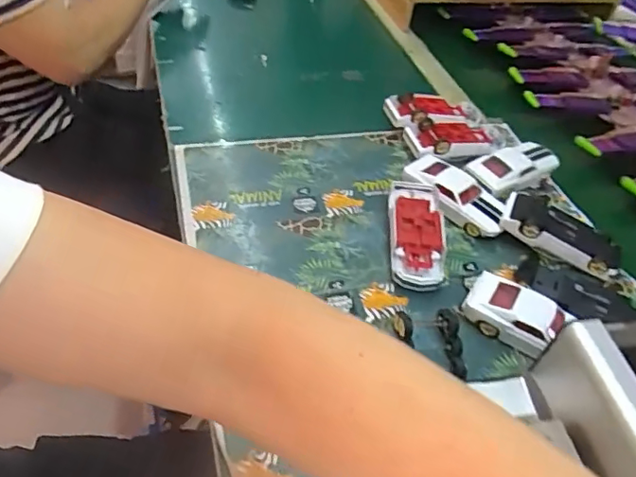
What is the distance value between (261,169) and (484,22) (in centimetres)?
61.8

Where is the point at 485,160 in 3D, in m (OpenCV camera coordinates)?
(0.202, -0.095, 0.656)

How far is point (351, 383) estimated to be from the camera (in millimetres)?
229

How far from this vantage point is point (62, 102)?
0.870 metres

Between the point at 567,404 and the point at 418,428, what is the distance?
0.190 metres

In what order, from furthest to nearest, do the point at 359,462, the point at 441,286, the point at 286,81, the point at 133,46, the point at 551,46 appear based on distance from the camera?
the point at 133,46
the point at 551,46
the point at 286,81
the point at 441,286
the point at 359,462

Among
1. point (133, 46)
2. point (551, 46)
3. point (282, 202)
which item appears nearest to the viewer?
point (282, 202)

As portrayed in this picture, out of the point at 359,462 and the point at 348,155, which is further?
the point at 348,155

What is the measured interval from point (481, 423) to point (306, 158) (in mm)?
474

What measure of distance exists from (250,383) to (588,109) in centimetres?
75.4

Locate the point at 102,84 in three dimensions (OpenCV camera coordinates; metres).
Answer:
(-0.431, -0.308, 1.085)

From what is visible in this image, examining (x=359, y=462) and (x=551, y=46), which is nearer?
(x=359, y=462)

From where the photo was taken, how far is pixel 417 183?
0.616 meters

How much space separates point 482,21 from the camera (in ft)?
3.324

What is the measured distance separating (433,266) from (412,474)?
1.090ft

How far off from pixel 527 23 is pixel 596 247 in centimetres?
59.2

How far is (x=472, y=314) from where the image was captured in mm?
504

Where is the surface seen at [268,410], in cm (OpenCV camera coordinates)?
(-2.2, 7.6, 23.9)

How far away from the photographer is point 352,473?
0.242m

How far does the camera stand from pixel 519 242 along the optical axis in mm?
584

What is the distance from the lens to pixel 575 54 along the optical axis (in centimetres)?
92.8

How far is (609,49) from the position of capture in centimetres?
95.2

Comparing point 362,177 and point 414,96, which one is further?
point 414,96
